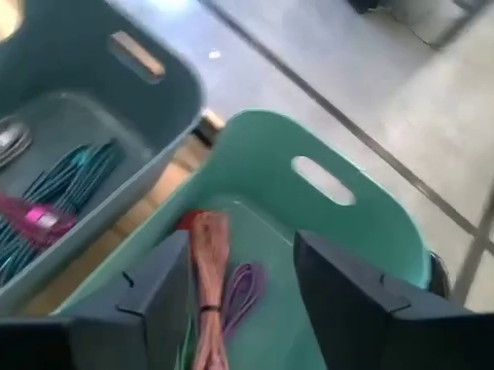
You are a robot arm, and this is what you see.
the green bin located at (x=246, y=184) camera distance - 33cm
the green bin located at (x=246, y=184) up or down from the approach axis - down
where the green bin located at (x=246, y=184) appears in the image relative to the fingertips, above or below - above
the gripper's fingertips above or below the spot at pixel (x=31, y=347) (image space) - above
